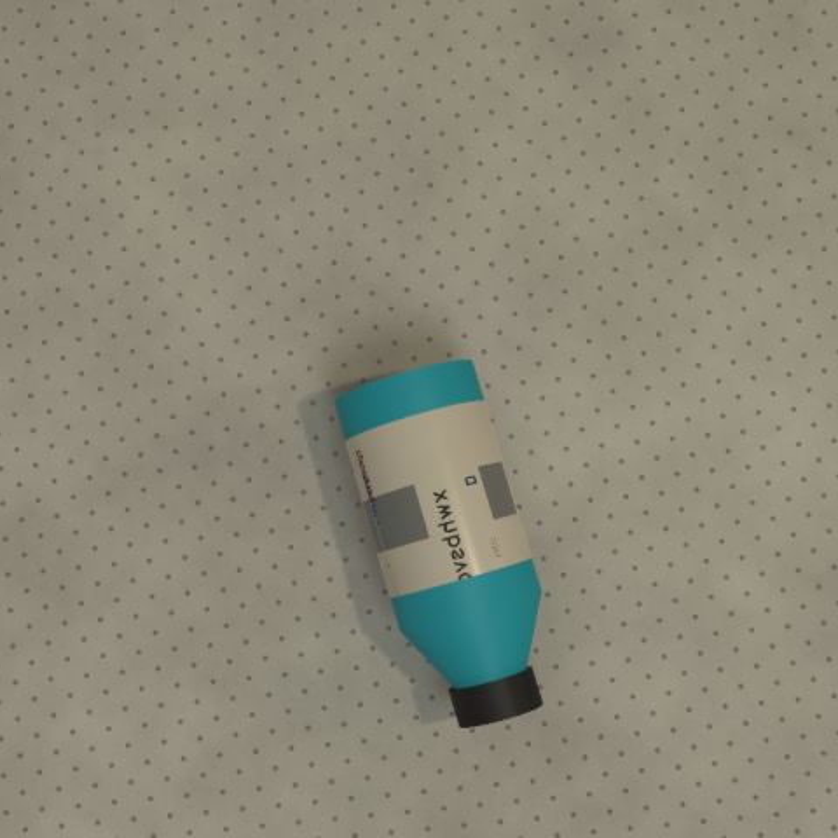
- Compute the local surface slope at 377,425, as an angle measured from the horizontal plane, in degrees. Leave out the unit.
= 34
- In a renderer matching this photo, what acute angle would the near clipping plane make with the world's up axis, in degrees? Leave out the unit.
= 82
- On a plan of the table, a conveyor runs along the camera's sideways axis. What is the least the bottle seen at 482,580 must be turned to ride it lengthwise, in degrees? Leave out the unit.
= 74
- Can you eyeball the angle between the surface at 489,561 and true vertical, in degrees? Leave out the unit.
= 70
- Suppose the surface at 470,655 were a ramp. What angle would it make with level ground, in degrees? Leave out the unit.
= 33
